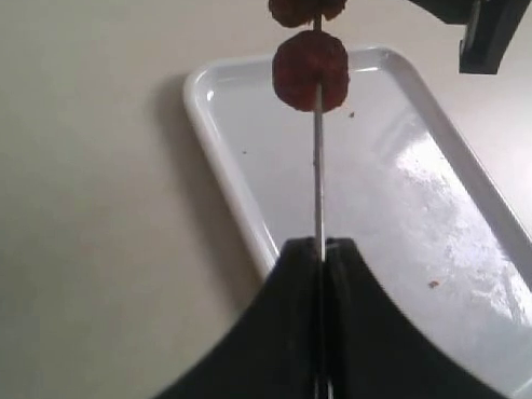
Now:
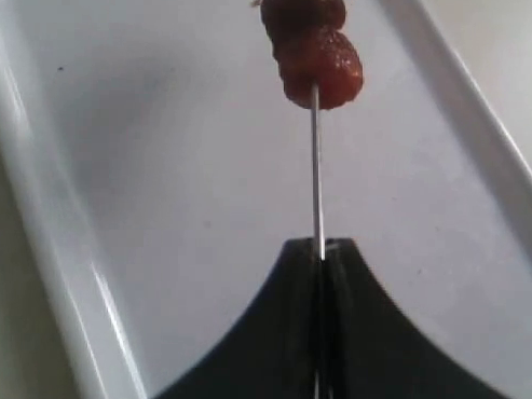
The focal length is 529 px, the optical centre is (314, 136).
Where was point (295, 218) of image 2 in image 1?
[392, 257]
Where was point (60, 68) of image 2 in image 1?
[244, 152]
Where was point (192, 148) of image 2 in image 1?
[327, 207]
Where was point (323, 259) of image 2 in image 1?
on the gripper
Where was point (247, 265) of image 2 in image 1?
hidden
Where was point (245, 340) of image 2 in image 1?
on the gripper
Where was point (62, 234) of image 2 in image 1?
[267, 254]
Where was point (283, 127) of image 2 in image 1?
[377, 198]
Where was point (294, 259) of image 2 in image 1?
on the gripper
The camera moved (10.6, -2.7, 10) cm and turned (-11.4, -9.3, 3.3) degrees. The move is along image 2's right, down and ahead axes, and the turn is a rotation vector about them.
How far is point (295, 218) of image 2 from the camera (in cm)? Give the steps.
In image 1: (392, 257)
Lens distortion: small
Corrected for the turn = (392, 257) rotated by (11.4, 9.3, -3.3) degrees = (484, 145)
Parallax in x = 484 - 295 = 189 px
Pixels from centre = 484 - 314 = 170 px
Depth = (focal length · move right - pixels from centre · move ahead) / parallax = (529 · 10.6 - 170 · 10) / 189 = (5607.4 - 1700) / 189 = 3907.4 / 189 = 20.7 cm
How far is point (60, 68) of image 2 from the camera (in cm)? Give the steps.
In image 1: (244, 152)
Lens distortion: small
Corrected for the turn = (244, 152) rotated by (11.4, 9.3, -3.3) degrees = (328, 48)
Parallax in x = 328 - 60 = 268 px
Pixels from centre = 328 - 314 = 14 px
Depth = (focal length · move right - pixels from centre · move ahead) / parallax = (529 · 10.6 - 14 · 10) / 268 = (5607.4 - 140) / 268 = 5467.4 / 268 = 20.4 cm
